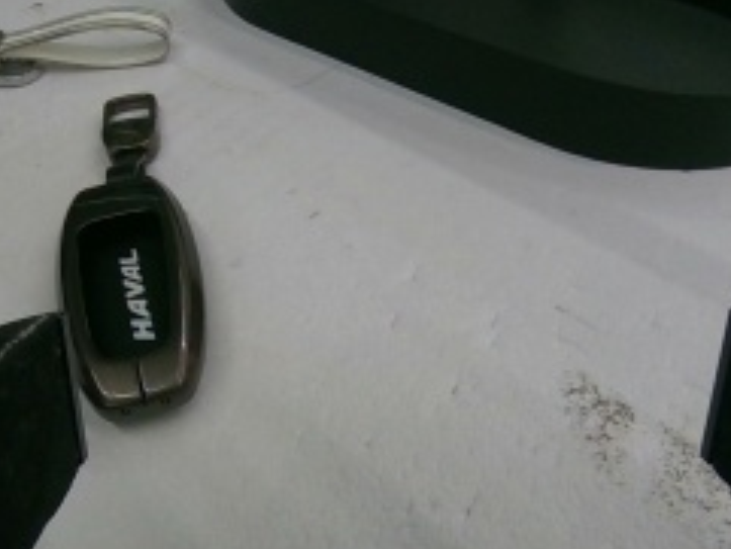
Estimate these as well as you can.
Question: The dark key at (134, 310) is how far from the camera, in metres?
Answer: 0.182

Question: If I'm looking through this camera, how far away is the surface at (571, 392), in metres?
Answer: 0.175

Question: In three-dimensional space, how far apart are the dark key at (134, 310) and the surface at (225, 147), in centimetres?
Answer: 9.0

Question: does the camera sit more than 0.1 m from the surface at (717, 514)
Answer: Yes

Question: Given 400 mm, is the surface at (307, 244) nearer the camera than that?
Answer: Yes

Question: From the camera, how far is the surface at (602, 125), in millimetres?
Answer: 233

